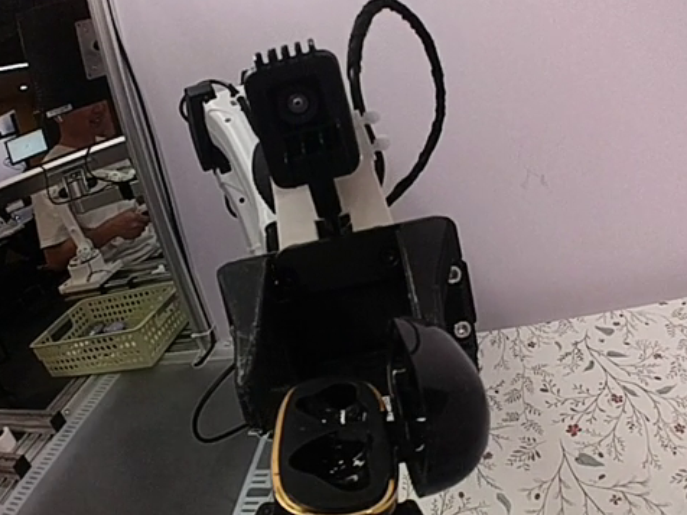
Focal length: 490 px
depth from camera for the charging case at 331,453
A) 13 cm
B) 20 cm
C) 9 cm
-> C)
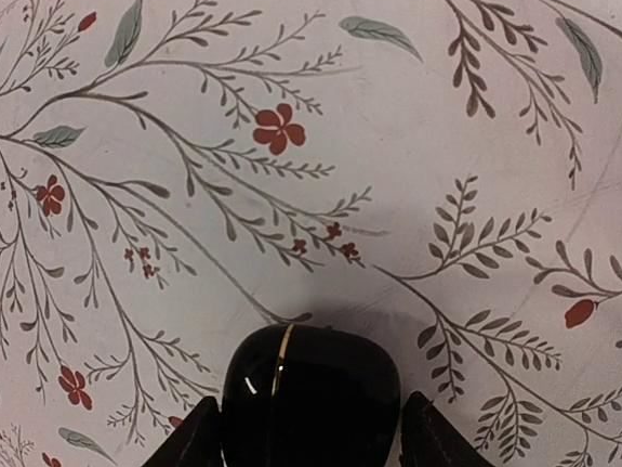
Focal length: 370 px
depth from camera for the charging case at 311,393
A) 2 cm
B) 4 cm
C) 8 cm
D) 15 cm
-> C)
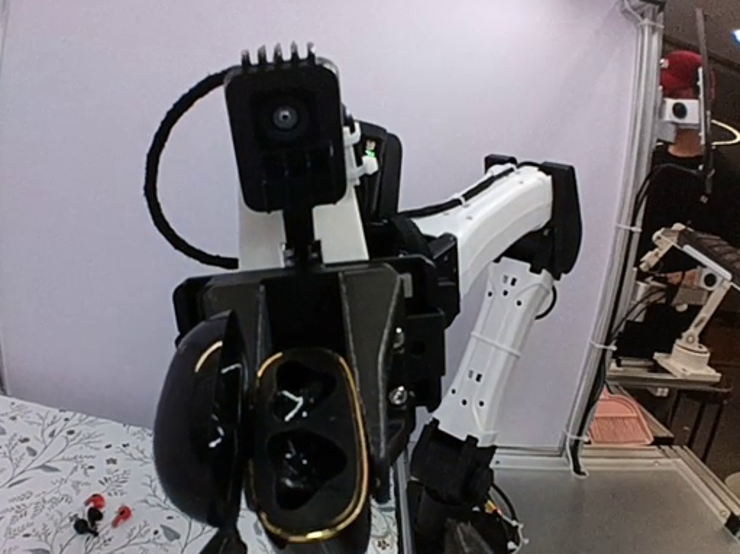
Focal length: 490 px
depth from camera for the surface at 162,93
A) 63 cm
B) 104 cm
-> A)
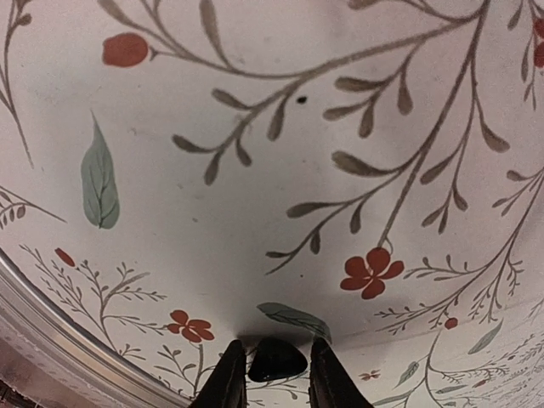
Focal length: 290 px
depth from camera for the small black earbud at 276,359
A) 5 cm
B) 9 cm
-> B)
